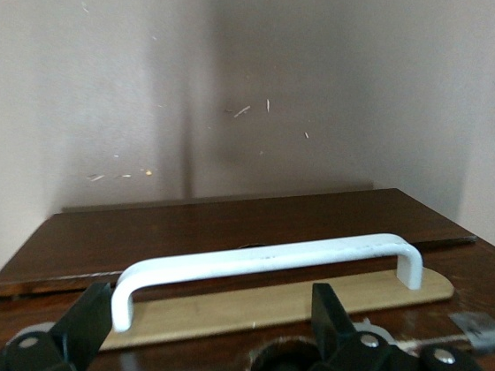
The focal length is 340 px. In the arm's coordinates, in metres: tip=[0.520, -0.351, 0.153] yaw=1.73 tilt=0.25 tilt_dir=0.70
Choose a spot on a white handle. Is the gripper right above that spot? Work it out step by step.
White handle: pixel (180, 268)
Where the gripper would land: (210, 280)
Error right in the picture ≈ -0.015 m
Error up in the picture ≈ 0.007 m
Picture right, in the arm's axes = (cos(yaw), sin(yaw)) = (cos(1.73), sin(1.73)) = (-0.159, 0.987)
Picture up, in the arm's axes = (-sin(yaw), cos(yaw)) = (-0.987, -0.159)
Move = error right × picture right + error up × picture up = -0.015 × (-0.159, 0.987) + 0.007 × (-0.987, -0.159) = (-0.005, -0.016) m
Target = tip + move = (0.520, -0.351) + (-0.005, -0.016) = (0.515, -0.367) m
Distance to move = √((-0.005)² + (-0.016)²) = 0.017 m
Lined up (within 0.02 m)? 0.017 < 0.02, so yes
